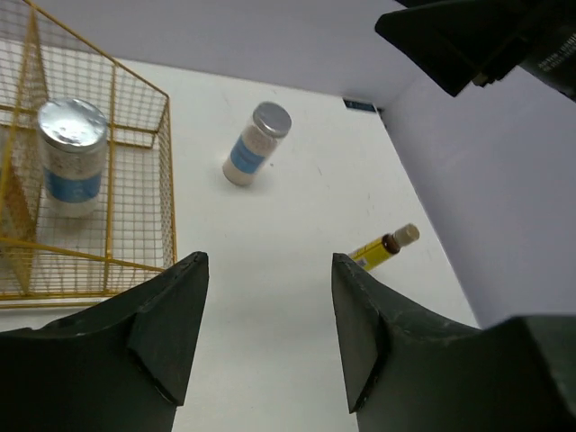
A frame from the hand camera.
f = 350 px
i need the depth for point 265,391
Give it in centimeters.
48.2 cm from the camera.
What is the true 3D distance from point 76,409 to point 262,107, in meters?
Straight line: 0.494 m.
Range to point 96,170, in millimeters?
I'd estimate 374 mm.
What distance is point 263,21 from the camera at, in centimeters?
Roughly 63.9 cm from the viewpoint.
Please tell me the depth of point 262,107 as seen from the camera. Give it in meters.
I'd say 0.514 m.
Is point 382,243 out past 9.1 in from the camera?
Yep.
